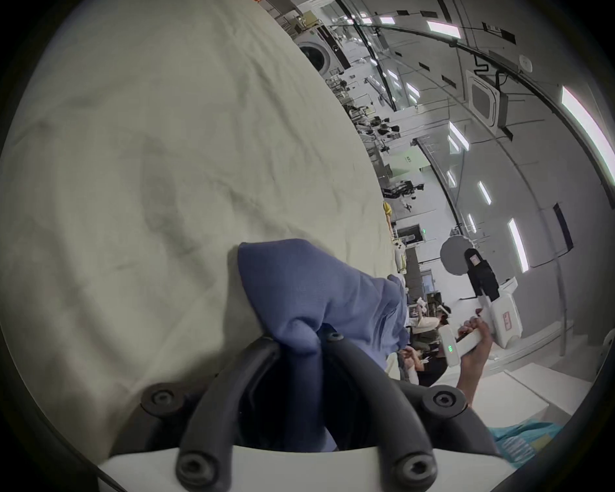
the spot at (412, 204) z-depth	4.56 m
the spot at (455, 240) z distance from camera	3.21 m
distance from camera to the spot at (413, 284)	3.06 m
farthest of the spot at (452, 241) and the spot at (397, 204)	the spot at (397, 204)
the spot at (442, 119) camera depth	4.73 m
